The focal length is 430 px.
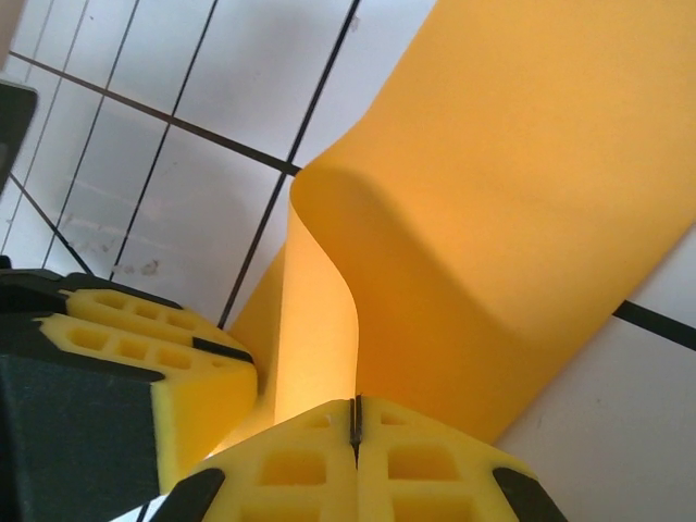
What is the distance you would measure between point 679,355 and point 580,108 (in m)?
0.06

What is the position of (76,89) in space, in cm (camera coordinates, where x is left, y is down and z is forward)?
(20.3, -13.2, 31.8)

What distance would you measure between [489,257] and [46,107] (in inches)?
15.83

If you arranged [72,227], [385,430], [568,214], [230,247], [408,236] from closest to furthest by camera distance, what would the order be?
[385,430], [568,214], [408,236], [230,247], [72,227]

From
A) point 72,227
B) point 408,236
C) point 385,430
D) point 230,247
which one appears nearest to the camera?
point 385,430

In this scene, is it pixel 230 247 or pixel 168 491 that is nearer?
pixel 168 491

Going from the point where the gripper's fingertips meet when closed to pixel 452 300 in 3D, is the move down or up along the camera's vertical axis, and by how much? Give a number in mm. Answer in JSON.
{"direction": "up", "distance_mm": 25}

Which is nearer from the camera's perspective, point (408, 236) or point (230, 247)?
point (408, 236)

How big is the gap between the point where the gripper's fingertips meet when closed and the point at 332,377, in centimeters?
3.0

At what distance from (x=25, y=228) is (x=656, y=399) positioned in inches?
16.06

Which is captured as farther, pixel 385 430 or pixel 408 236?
pixel 408 236

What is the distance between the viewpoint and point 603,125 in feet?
0.32

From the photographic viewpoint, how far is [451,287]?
0.11 m

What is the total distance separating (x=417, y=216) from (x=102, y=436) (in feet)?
0.33

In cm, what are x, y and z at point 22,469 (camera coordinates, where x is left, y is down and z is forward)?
(7.9, 4.9, 10.3)

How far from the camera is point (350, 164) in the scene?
138 millimetres

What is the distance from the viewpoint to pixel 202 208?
190 millimetres

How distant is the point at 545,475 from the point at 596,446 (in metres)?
0.01

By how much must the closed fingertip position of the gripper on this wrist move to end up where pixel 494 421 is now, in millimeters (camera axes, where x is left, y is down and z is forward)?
(-33, 2, 8)

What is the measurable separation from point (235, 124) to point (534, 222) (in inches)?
5.31

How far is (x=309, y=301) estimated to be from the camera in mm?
132

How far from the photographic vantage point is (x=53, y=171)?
318mm

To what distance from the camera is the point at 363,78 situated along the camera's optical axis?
0.474 ft

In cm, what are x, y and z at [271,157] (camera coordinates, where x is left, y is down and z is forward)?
(3.0, -4.2, 16.7)

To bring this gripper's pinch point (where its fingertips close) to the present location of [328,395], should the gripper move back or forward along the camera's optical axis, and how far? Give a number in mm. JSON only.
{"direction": "forward", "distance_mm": 28}

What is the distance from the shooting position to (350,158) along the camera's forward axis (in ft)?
0.45

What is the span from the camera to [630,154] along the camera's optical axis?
3.65 inches
